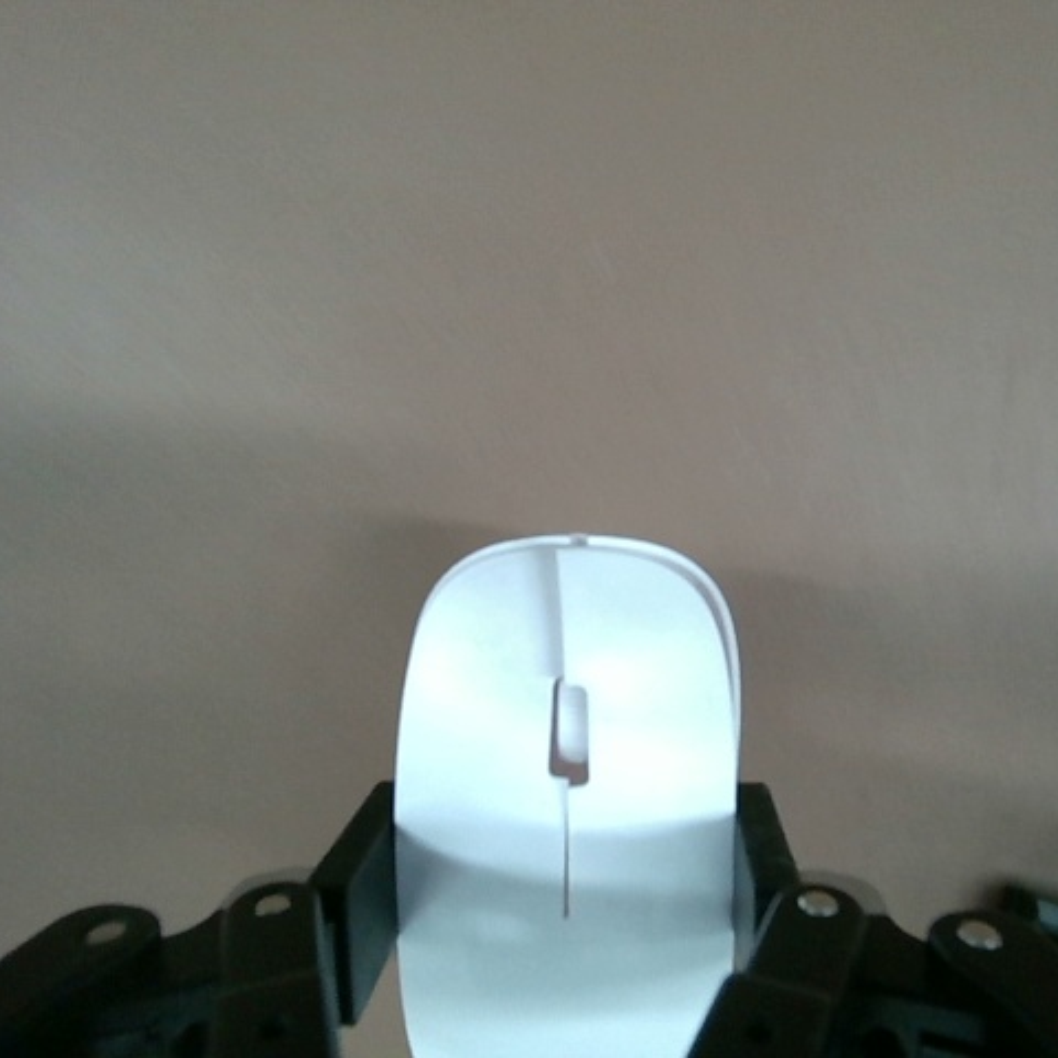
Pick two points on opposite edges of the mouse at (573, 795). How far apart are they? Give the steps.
True size ≈ 5.4 cm
Edges: (397, 795), (735, 795)
Apparent size = 735 − 397 = 338 px
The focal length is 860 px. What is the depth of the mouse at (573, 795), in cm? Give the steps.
Depth = focal length × true size ÷ apparent size = 860 × 5.4 ÷ 338 = 13.7 cm
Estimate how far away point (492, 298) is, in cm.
20.2
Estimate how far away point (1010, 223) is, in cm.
20.7
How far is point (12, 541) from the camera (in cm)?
20.1
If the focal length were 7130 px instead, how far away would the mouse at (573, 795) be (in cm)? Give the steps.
Depth = focal length × true size ÷ apparent size = 7130 × 5.4 ÷ 338 = 113.9 cm
